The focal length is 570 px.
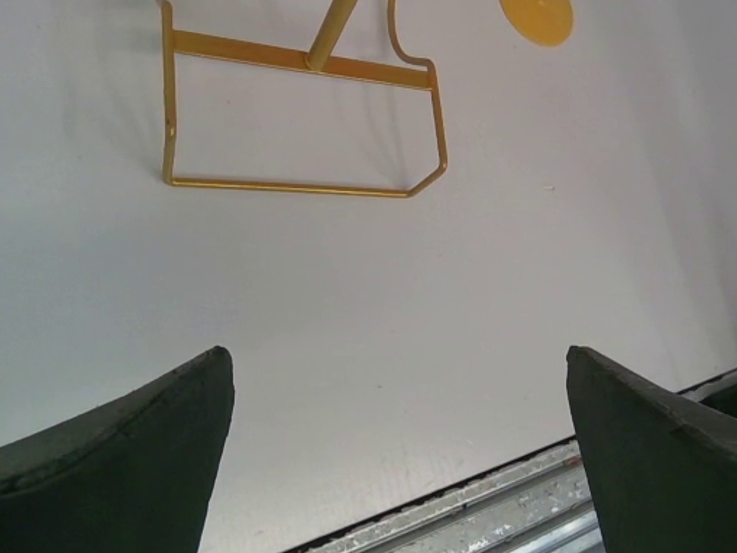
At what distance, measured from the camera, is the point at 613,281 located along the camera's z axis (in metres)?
0.423

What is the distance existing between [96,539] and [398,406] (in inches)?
10.26

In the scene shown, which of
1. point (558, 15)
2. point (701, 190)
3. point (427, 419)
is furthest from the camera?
point (701, 190)

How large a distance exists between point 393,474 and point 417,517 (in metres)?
0.030

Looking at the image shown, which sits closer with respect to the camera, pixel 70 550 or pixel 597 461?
pixel 70 550

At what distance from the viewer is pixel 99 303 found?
288 mm

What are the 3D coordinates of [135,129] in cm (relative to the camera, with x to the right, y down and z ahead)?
(-12.4, -7.9, 31.2)

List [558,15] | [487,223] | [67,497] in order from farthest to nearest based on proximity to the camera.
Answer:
[558,15] > [487,223] > [67,497]

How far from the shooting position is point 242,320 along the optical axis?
0.312 meters

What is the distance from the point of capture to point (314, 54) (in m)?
0.297

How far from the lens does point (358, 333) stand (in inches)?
13.23

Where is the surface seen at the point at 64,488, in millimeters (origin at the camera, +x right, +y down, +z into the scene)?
(-41, 29, 78)

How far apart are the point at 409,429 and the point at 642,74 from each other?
0.380m

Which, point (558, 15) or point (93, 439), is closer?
point (93, 439)

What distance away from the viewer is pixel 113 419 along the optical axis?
0.323 ft

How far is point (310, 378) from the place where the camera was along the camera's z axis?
319 mm

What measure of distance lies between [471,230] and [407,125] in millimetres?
83

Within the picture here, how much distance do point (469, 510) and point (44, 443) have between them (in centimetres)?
29.9

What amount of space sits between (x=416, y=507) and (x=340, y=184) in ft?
0.654

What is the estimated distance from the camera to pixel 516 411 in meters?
0.366

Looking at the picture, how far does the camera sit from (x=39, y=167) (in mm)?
291

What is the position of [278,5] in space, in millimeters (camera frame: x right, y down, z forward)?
(-56, -170, 361)
